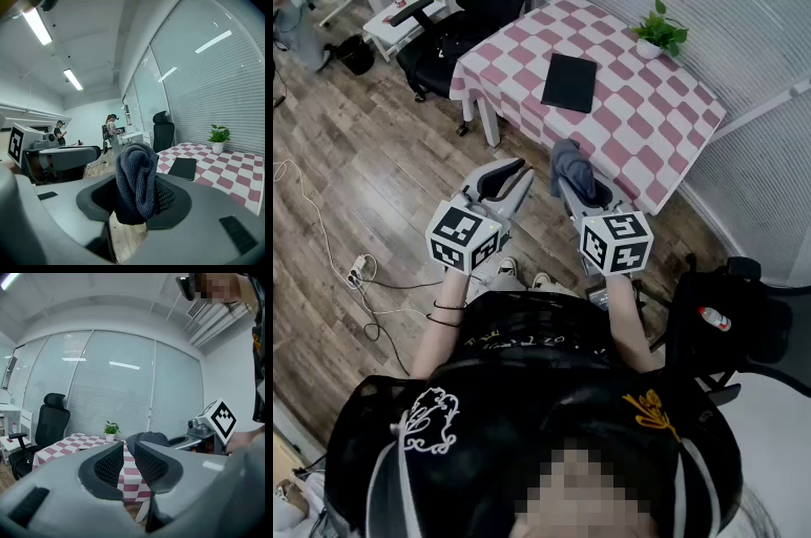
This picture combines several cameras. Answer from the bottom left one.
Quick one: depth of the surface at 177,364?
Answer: 1166 mm
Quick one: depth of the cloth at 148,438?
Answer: 147 mm
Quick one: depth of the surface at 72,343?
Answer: 891 mm
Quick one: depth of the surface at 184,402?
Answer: 1110 mm
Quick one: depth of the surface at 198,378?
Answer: 1227 mm
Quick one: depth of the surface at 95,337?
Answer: 982 mm
